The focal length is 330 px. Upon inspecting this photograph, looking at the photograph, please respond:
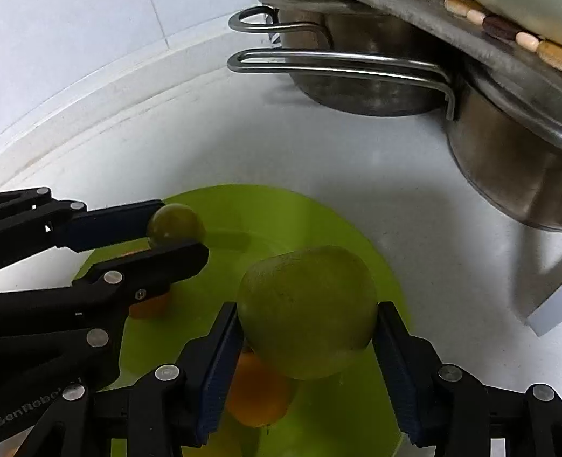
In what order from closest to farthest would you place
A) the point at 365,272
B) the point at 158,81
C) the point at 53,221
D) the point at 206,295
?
the point at 365,272 → the point at 53,221 → the point at 206,295 → the point at 158,81

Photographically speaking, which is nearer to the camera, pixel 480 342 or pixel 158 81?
pixel 480 342

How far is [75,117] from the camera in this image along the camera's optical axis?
345 mm

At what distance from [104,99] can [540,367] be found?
0.48 metres

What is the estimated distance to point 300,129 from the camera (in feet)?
0.91

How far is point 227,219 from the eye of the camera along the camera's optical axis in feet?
0.70

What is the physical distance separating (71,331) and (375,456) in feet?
0.41

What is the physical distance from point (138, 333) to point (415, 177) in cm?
21.3

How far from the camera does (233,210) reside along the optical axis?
214 mm

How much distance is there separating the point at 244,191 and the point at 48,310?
150mm

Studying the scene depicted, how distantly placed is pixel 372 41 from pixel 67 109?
358mm

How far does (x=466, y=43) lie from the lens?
4.06 inches

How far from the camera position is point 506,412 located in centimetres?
5.8

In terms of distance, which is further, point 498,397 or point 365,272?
point 365,272

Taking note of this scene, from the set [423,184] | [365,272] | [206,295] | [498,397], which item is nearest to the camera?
[498,397]

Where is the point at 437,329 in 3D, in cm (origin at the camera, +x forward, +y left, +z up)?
(15.9, -8.3, -5.5)

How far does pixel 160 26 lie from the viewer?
0.32 m

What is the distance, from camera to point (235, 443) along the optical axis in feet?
0.39

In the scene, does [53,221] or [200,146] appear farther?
[200,146]

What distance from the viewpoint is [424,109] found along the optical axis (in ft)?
0.84

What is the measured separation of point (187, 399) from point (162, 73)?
38.2cm

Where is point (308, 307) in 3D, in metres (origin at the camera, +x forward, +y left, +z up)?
(0.094, -0.008, -0.023)

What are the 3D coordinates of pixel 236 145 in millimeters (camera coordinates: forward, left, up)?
(278, 39, 71)
